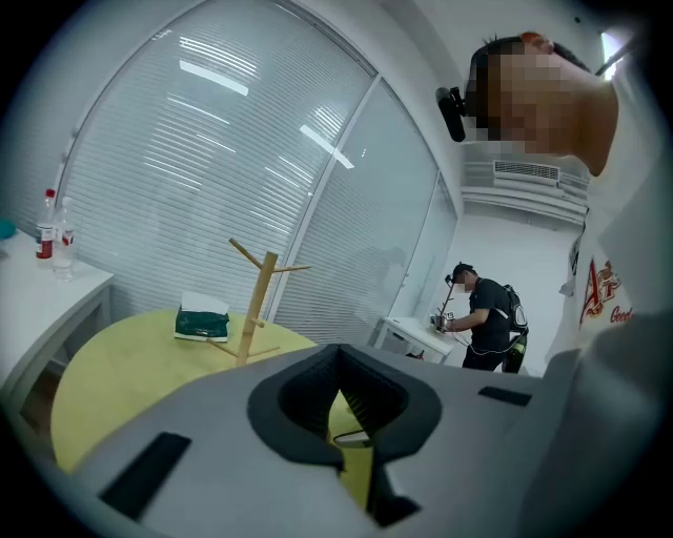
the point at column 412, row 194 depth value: 1.148 m
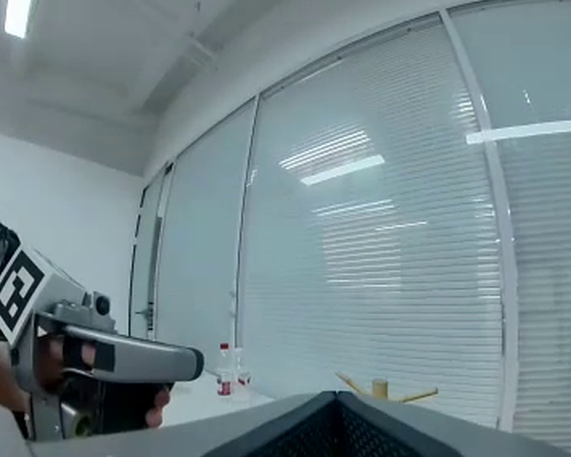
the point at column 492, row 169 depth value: 0.529 m
